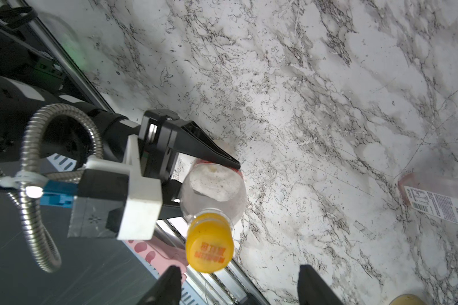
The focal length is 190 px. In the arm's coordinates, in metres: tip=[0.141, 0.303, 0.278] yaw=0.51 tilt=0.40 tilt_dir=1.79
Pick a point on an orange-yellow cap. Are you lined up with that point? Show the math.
Orange-yellow cap: pixel (210, 243)
Spot straight below the gripper: (238, 250)
Gap right in the image ≈ -0.017 m
Gap up in the image ≈ 0.006 m
Image right, in the arm's axes = (cos(yaw), sin(yaw)) = (cos(0.51), sin(0.51)) = (0.873, 0.488)
Image up, in the arm's axes = (-sin(yaw), cos(yaw)) = (-0.488, 0.873)
Move = gap right × image right + gap up × image up = -0.017 × (0.873, 0.488) + 0.006 × (-0.488, 0.873) = (-0.018, -0.003) m
New position = tip + move = (0.141, 0.303) + (-0.018, -0.003) = (0.123, 0.300) m
Distance to move = √((-0.018)² + (-0.003)²) = 0.018 m
Lined up (within 0.02 m)? 0.018 < 0.02, so yes
